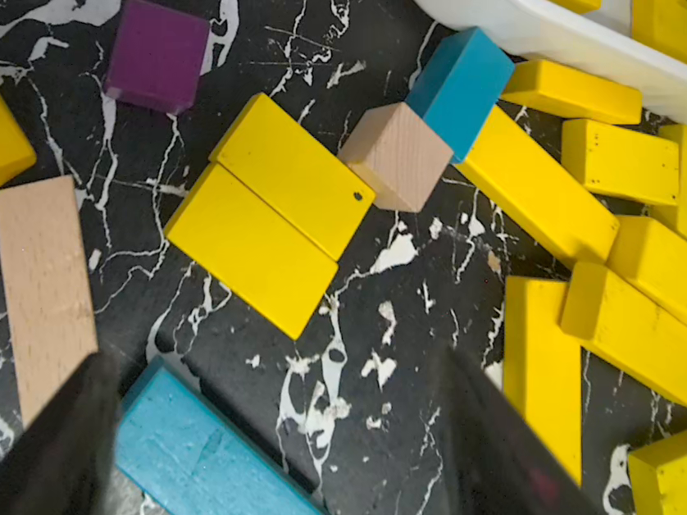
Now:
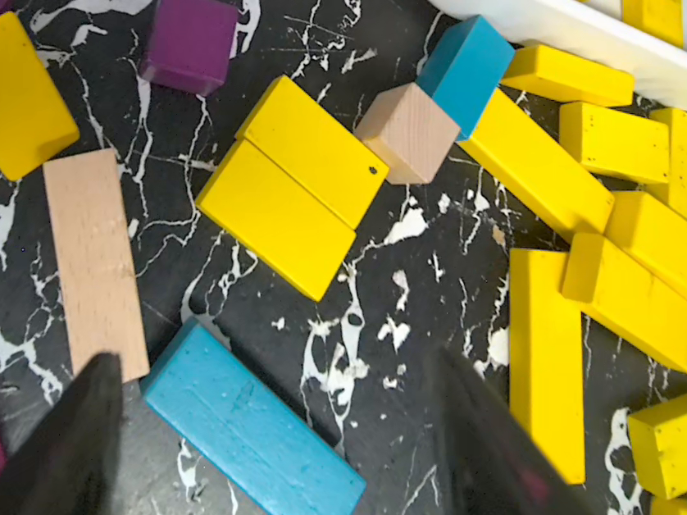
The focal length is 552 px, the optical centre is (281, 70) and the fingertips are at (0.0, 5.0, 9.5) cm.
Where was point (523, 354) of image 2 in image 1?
[518, 388]
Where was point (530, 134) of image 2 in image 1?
[529, 154]
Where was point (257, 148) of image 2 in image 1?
[230, 173]
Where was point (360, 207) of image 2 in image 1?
[343, 236]
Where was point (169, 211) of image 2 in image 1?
[134, 240]
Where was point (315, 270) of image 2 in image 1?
[292, 305]
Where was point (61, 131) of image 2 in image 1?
[13, 156]
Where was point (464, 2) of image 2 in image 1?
[460, 13]
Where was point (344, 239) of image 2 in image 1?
[325, 270]
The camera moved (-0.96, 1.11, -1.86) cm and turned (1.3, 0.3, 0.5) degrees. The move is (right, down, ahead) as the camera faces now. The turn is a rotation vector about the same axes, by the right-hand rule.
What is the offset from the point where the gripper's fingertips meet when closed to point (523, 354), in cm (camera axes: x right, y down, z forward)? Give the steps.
Match in image 1: (518, 388)
Lens distortion: small
Without the rotation = (518, 388) rotated by (-1.3, -0.3, -0.5) degrees = (521, 402)
Parallax in y = 402 − 354 = 48 px
Pixels from centre = 402 − 70 = 332 px
Depth = (focal length × move down − pixels from centre × move ahead) / parallax = (552 × 1.11 − 332 × (-1.86)) / 48 = (612.72 − (-617.52)) / 48 = 1230.24 / 48 = 25.6 cm
Right of the camera ≈ 11.3 cm
Down from the camera ≈ 12.4 cm
From the fingertips = (right, down, depth) − fingertips = (11.3, 12.4, 25.6) − (0.0, 5.0, 9.5) = (11.3, 7.4, 16.1) cm
If I closed now, would that point be between the fingertips? no
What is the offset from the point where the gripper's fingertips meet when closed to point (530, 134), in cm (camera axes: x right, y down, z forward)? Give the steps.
Match in image 1: (529, 154)
Lens distortion: small
Without the rotation = (529, 154) rotated by (-1.3, -0.3, -0.5) degrees = (527, 164)
Parallax in y = 164 − 134 = 30 px
Pixels from centre = 164 − 70 = 94 px
Depth = (focal length × move down − pixels from centre × move ahead) / parallax = (552 × 1.11 − 94 × (-1.86)) / 30 = (612.72 − (-174.84)) / 30 = 787.56 / 30 = 26.3 cm
Right of the camera ≈ 11.9 cm
Down from the camera ≈ 2.8 cm
From the fingertips = (right, down, depth) − fingertips = (11.9, 2.8, 26.3) − (0.0, 5.0, 9.5) = (11.9, -2.2, 16.8) cm
If I closed now, would that point be between the fingertips? no
